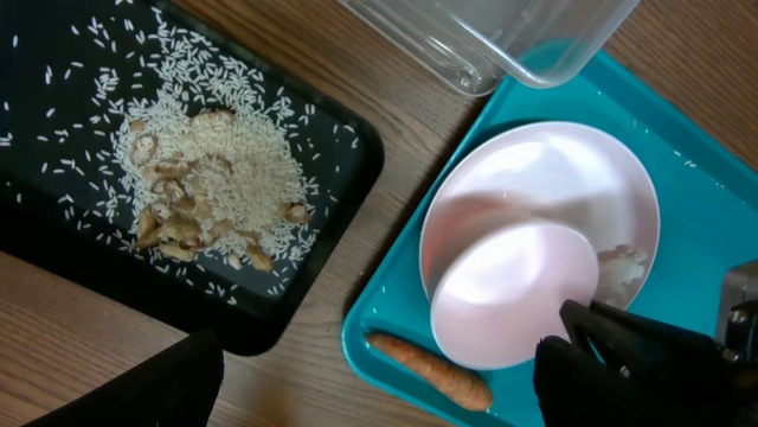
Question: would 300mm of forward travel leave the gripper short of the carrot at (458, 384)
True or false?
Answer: False.

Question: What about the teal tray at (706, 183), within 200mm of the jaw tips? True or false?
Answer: False.

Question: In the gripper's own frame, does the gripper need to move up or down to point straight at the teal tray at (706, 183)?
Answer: Move the gripper down.

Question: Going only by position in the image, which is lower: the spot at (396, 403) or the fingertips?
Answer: The spot at (396, 403) is lower in the image.

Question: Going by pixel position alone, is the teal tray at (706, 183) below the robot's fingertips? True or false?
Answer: False.

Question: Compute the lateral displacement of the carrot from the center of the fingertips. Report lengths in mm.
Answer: Roughly 65mm to the right for the carrot.

